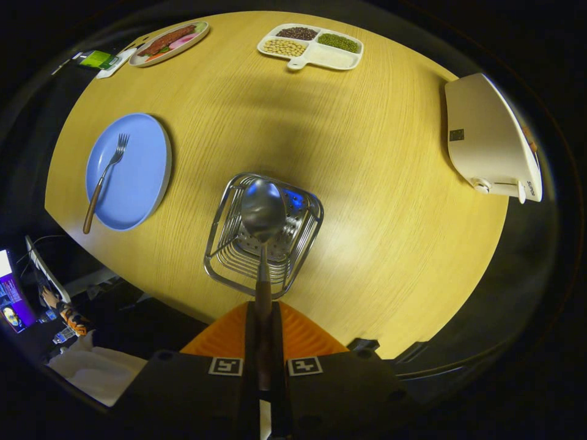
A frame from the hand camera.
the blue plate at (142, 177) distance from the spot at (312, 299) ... 0.326 meters
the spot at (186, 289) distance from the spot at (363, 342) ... 0.322 meters
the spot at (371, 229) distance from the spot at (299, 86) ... 0.238 meters
